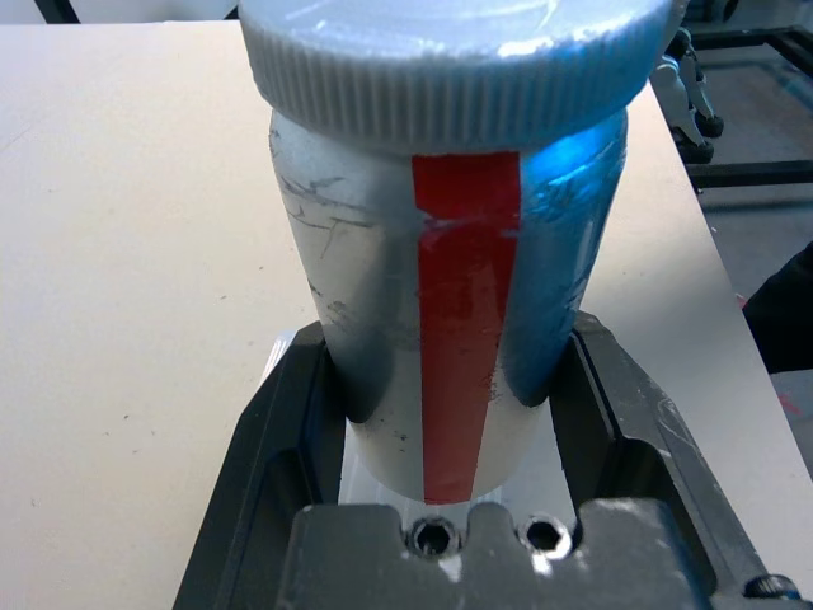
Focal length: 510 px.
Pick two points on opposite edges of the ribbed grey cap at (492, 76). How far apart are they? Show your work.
Actual size ≈ 5.3 cm
Edge pixels: (254, 76), (647, 76)
Apparent size = 647 − 254 = 393 px
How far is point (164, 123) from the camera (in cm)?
44.9
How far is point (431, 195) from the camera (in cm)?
6.9
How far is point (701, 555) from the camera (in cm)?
6.9
